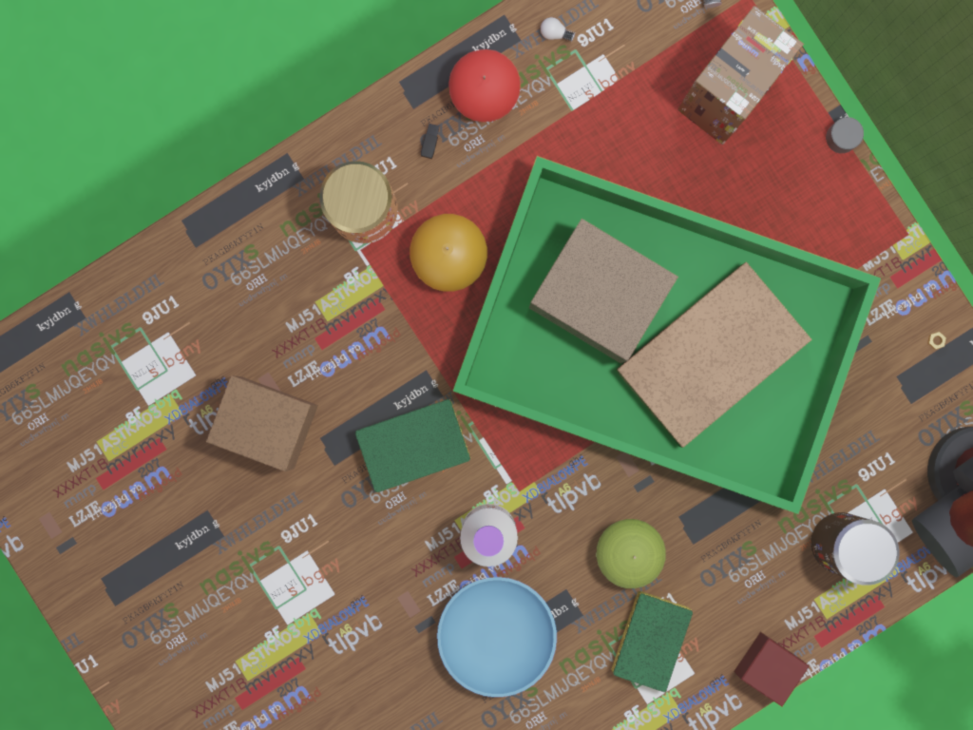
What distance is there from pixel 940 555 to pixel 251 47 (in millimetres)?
1338

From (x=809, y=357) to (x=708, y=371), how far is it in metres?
0.119

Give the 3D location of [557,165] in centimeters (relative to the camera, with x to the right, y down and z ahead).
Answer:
(7.4, -20.8, 162.4)

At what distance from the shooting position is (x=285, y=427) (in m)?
1.617

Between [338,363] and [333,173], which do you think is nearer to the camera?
[333,173]

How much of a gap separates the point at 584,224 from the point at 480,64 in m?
0.204

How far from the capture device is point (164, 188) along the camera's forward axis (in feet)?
7.845

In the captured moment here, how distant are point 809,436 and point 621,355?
224mm

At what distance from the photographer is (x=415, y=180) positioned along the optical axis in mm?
1700

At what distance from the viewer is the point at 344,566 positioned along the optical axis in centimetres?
168.8

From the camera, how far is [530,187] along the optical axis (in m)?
1.624

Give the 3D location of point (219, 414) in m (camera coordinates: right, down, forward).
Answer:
(-0.278, 0.052, 1.618)

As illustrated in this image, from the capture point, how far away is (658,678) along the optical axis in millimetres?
1654

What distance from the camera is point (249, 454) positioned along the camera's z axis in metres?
1.616

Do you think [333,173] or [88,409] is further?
[88,409]

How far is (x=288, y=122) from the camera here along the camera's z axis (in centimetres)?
239.4
